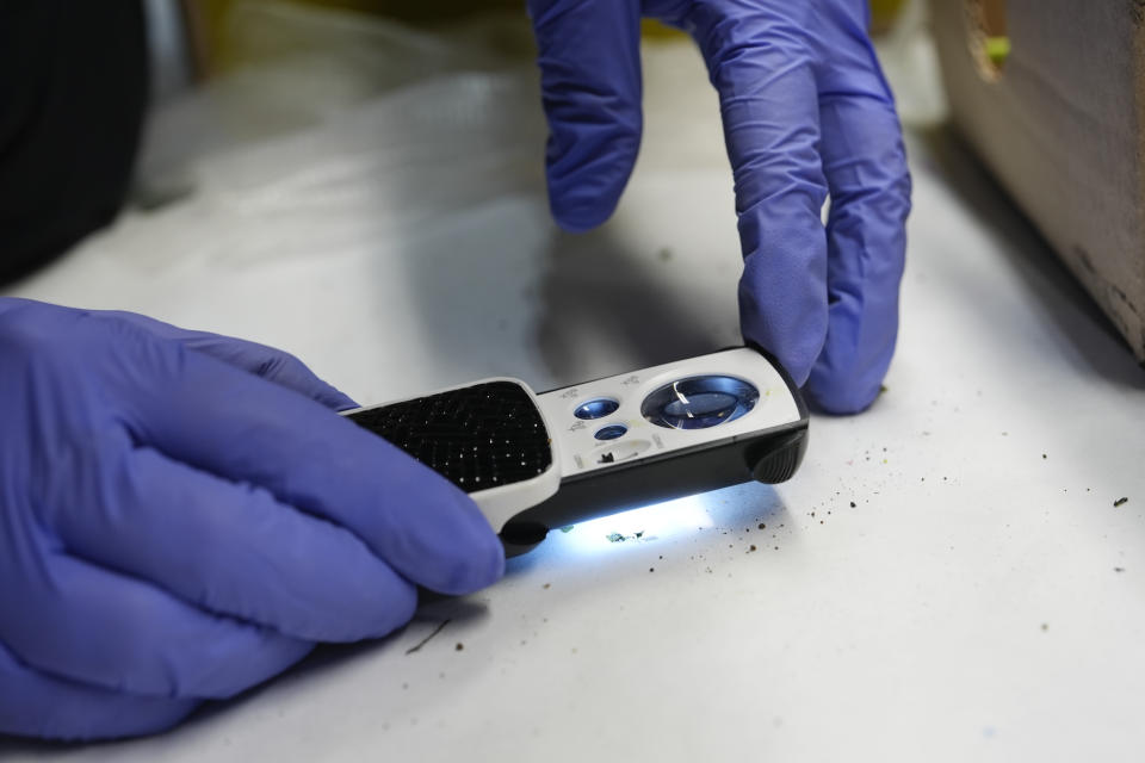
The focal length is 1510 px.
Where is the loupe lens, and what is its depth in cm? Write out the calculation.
Pixel: (699, 402)
Edges: (641, 410), (759, 394)
Size in pixels = √((759 - 641)² + (410 - 394)²) = 119 px
Real size ≈ 2.1 cm
Distance = focal length × real size / size in pixels = 1510 × 2.1 / 119 = 26.6 cm
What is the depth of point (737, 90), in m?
0.30
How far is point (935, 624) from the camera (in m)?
0.24
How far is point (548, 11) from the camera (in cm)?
31.1
